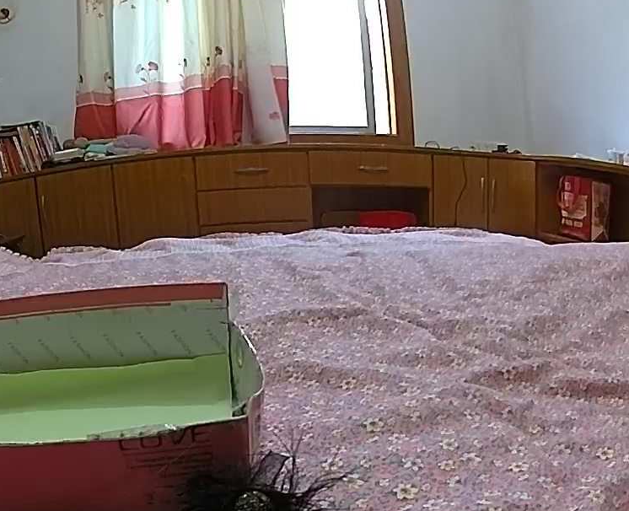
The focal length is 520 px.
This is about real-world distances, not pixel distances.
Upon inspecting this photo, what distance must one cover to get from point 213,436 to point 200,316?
6.05 inches

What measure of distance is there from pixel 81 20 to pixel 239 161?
3.999 feet

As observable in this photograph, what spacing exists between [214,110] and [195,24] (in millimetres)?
499

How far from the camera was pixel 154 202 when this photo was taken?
2265 millimetres

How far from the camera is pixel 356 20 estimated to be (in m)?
2.769

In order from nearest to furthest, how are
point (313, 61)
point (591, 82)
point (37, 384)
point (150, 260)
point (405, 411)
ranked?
point (405, 411) → point (37, 384) → point (150, 260) → point (591, 82) → point (313, 61)

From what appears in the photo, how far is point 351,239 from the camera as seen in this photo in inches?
48.54

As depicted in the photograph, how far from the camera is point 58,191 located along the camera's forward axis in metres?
2.180

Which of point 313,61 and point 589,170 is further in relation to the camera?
point 313,61

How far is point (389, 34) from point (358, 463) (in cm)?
287.7

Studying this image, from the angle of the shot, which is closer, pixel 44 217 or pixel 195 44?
pixel 44 217

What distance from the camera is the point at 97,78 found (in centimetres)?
245.8

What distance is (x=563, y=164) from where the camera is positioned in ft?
6.768

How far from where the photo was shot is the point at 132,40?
2446 mm

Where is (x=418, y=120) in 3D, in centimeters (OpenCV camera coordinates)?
(59.7, -78.1, 283.6)

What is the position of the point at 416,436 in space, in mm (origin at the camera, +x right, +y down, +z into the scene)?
(64, 104, 295)

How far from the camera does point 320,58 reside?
2755 millimetres

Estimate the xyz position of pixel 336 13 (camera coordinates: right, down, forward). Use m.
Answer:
(0.179, -1.397, 2.739)

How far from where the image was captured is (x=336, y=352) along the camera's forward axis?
0.431 meters

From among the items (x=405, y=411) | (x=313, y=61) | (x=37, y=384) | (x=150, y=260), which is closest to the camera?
(x=405, y=411)

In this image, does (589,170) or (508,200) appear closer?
(589,170)

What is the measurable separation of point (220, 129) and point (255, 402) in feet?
7.730

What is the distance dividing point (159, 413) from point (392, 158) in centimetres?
223.1
